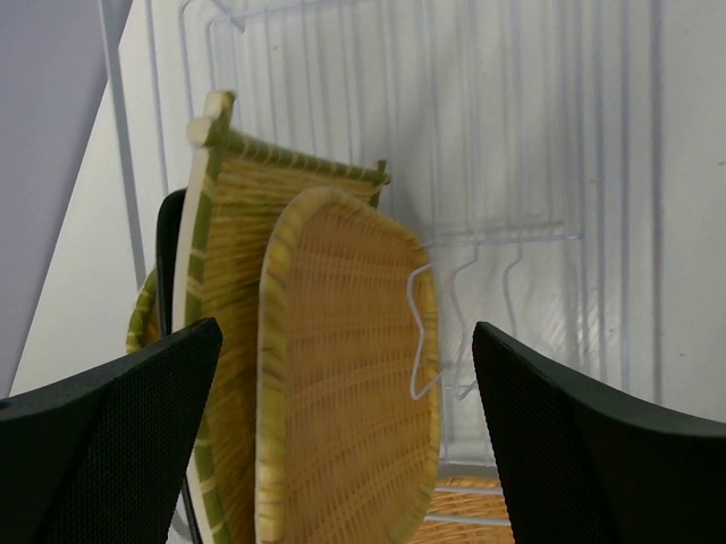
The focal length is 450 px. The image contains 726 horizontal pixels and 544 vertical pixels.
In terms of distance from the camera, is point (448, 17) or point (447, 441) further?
point (447, 441)

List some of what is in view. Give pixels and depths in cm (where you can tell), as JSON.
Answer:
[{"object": "black plate", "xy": [171, 243]}, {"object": "dish rack", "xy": [545, 170], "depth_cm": 32.4}, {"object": "yellow bamboo plate", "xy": [233, 273], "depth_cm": 16.7}]

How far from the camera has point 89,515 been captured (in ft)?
0.265

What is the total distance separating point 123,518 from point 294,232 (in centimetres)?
11.1

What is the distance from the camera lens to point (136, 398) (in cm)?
9.7

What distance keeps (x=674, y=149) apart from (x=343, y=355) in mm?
269

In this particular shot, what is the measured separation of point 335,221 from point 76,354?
0.380 m

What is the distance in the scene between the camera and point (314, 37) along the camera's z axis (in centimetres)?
34.9

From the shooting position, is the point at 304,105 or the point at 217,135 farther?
the point at 304,105

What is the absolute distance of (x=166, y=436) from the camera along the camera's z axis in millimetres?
111

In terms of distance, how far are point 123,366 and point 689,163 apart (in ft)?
1.175

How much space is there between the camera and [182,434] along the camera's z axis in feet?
0.393

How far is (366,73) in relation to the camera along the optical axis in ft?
1.128

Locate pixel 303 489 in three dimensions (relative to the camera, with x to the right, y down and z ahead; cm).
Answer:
(-2.5, 9.4, 19.3)

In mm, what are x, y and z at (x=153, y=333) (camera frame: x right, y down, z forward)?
(-108, 31, 229)

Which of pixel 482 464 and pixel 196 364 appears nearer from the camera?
pixel 196 364

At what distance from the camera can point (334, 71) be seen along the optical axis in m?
0.350

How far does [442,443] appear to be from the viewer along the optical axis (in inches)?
14.59
